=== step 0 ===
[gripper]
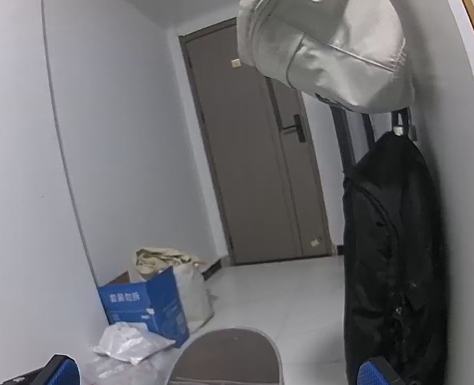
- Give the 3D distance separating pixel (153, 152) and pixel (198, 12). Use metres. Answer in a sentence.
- The distance is about 1.38 metres.
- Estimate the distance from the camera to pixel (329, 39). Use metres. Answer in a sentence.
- I'd say 0.37 metres.
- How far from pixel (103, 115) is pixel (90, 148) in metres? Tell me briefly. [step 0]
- Close to 0.24 metres.
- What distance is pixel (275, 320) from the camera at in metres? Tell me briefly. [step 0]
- Somewhere near 1.54 metres.
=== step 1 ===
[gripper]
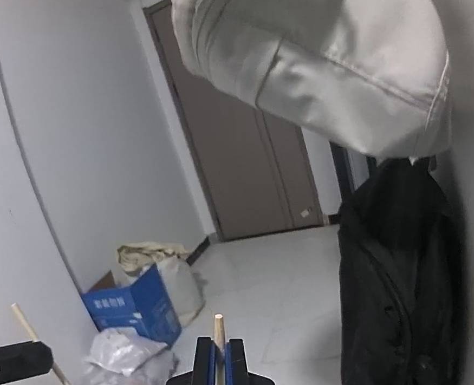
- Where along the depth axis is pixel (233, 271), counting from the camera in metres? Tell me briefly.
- Roughly 2.04 metres from the viewpoint.
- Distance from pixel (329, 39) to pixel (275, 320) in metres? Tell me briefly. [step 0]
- Straight line: 1.42 metres.
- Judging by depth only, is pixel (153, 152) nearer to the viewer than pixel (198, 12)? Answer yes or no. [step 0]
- yes
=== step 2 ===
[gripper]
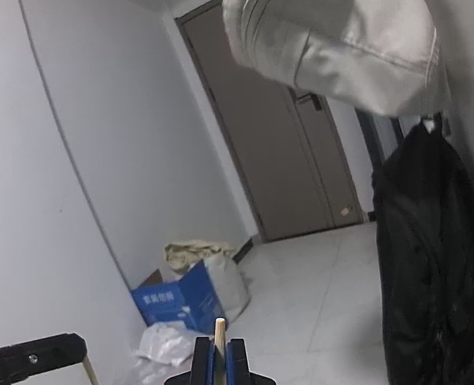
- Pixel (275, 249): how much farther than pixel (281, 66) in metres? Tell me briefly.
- By about 2.16 metres.
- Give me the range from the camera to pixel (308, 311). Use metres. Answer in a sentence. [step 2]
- It's 1.46 metres away.
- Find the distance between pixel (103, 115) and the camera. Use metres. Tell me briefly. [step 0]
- About 1.69 metres.
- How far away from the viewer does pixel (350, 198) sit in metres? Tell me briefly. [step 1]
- 0.40 metres or so.
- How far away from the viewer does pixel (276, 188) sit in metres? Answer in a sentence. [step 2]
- That's 2.60 metres.
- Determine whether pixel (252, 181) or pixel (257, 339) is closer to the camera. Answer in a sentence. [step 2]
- It's pixel (257, 339).
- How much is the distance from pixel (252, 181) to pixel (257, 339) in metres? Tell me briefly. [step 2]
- Close to 1.49 metres.
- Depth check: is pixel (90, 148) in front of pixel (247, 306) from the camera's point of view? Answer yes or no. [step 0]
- yes
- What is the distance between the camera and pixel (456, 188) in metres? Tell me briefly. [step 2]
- 0.32 metres or so.
